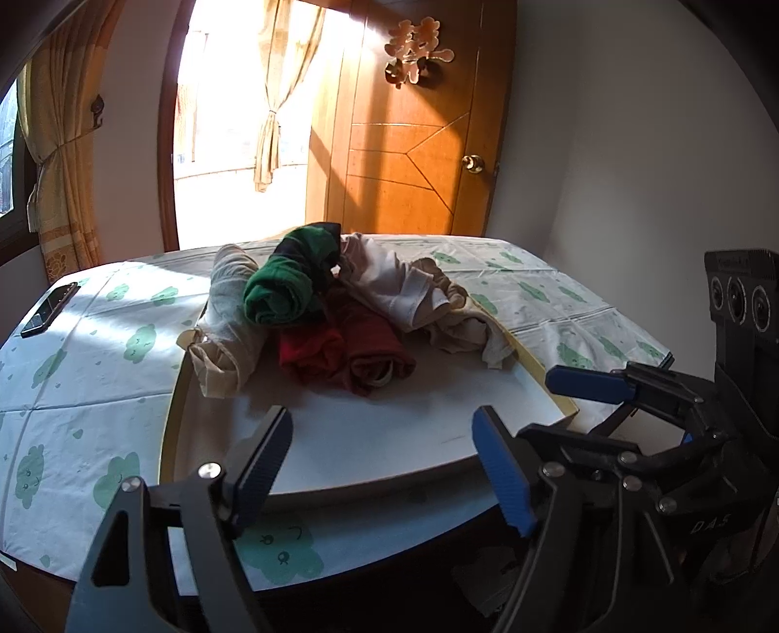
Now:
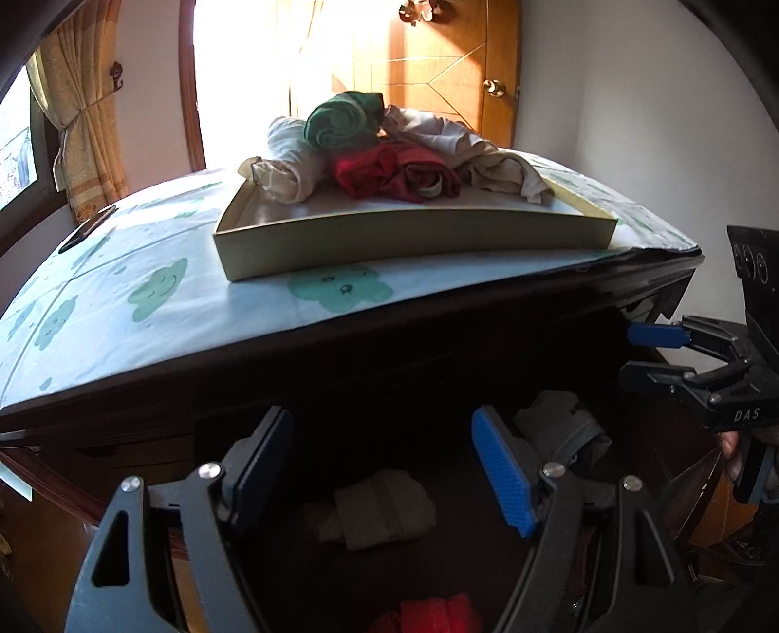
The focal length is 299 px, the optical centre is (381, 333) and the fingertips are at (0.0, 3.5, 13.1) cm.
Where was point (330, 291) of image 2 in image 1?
[269, 558]
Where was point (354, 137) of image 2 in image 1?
[297, 319]
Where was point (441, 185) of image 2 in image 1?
[392, 373]
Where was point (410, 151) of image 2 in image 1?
[361, 329]
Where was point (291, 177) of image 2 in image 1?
[229, 368]
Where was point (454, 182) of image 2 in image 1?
[407, 363]
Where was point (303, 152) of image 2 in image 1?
[243, 325]
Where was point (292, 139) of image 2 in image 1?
[233, 303]
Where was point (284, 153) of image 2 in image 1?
[223, 323]
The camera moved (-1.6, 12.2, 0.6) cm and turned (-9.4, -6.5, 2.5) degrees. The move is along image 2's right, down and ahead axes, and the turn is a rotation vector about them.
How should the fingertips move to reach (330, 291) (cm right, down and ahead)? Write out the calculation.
In image 1: (269, 558)
Lens distortion: too large to triangulate
Depth ≈ 13.7 cm
Right of the camera = (x − centre x) × depth / focal length = (330 − 381) × 13.7 / 299 = -2.3 cm
Down from the camera = (y − centre y) × depth / focal length = (291 − 333) × 13.7 / 299 = -1.9 cm
From the fingertips = (right, down, depth) − fingertips = (-2.3, -1.9, 13.7) − (0.0, 3.5, 13.1) = (-2.3, -5.4, 0.6) cm
Between the fingers? no
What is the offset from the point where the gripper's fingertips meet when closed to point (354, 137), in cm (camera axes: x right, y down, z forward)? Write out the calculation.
In image 1: (297, 319)
Lens distortion: too large to triangulate
Depth ≈ 22.0 cm
Right of the camera ≈ -2.3 cm
Down from the camera ≈ -17.2 cm
From the fingertips = (right, down, depth) − fingertips = (-2.3, -17.2, 22.0) − (0.0, 3.5, 13.1) = (-2.3, -20.7, 8.9) cm
Between the fingers? no
